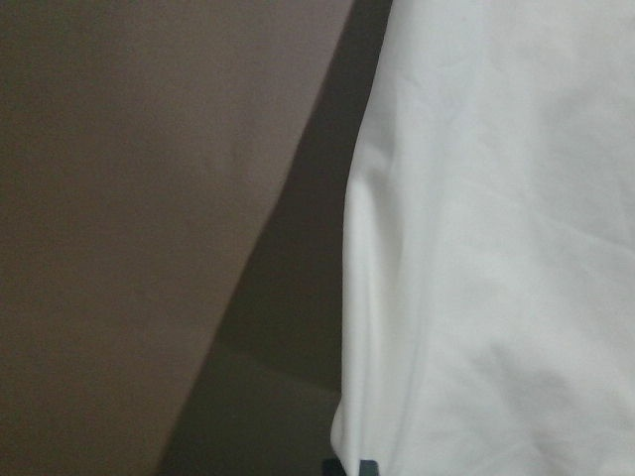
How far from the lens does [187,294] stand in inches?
8.19

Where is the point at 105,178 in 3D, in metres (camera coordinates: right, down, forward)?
(-0.093, -0.027, 0.201)

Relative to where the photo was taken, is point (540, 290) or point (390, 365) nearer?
point (390, 365)

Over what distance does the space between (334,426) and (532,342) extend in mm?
113

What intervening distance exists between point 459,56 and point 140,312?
7.30 inches

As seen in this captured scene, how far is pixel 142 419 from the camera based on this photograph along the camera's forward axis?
205 millimetres

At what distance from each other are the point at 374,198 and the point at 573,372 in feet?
0.43

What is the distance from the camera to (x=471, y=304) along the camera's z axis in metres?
0.21

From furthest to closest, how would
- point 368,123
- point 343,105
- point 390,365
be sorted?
point 343,105, point 368,123, point 390,365

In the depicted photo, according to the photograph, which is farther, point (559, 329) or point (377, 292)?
point (559, 329)

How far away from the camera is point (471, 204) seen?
214 millimetres

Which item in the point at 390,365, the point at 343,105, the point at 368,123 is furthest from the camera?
the point at 343,105

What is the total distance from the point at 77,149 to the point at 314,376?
0.15 metres

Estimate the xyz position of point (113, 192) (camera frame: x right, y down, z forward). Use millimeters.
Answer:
(-89, -21, 202)

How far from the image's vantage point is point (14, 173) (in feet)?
0.64

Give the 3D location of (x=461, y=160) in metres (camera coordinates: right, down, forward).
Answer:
(0.067, -0.037, 0.214)

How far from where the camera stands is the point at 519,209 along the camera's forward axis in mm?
222

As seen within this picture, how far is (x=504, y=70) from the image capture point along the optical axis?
22.1 cm

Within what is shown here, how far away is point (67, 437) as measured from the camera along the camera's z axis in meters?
0.20

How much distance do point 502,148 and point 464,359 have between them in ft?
0.33

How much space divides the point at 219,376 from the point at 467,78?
17.9 centimetres

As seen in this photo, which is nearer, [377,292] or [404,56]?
[377,292]

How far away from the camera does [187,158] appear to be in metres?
0.21
